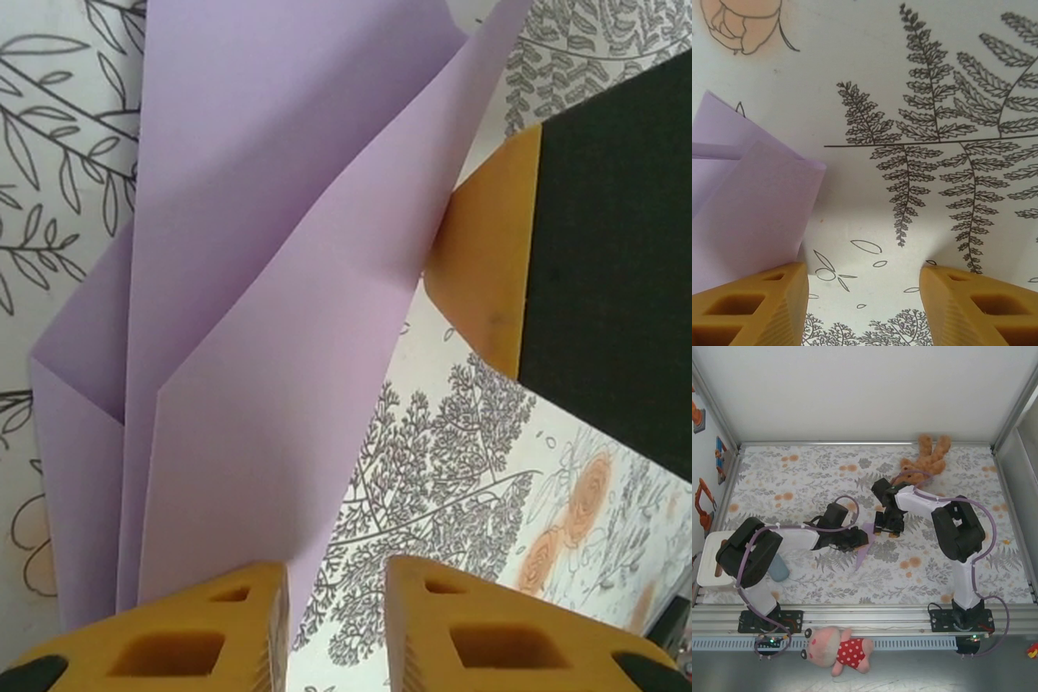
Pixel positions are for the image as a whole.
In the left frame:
Give the sideways, vertical and forward/back distances from the fingertips to the paper plane near (267, 249). Report lengths in cm. Roughly is fine.
Left: 1cm, up: 5cm, forward: 2cm
